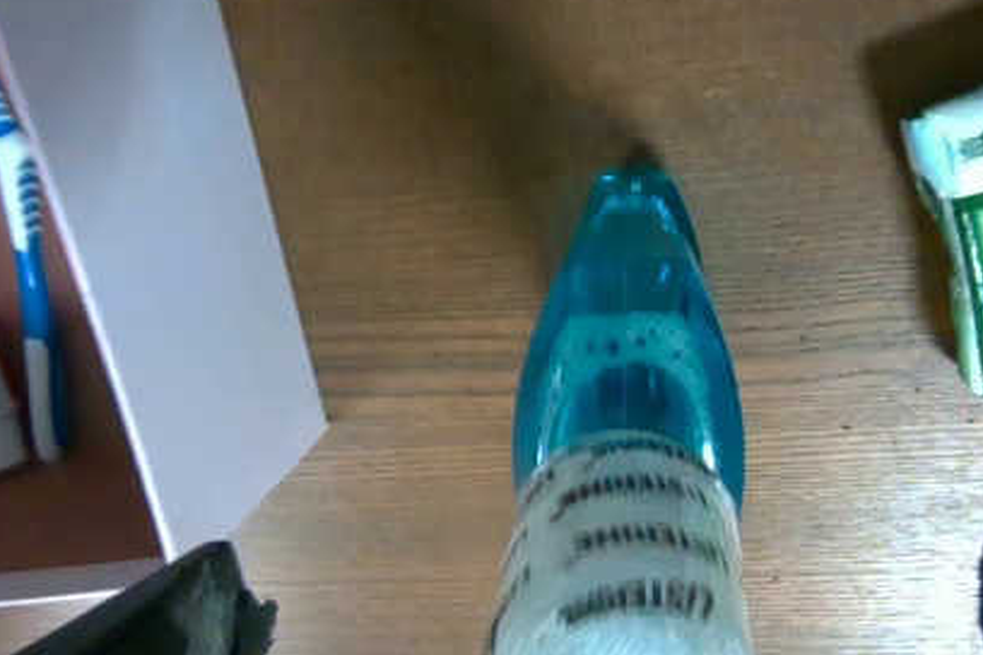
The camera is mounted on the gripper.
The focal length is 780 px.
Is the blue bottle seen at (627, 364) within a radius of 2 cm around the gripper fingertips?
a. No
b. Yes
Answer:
a. No
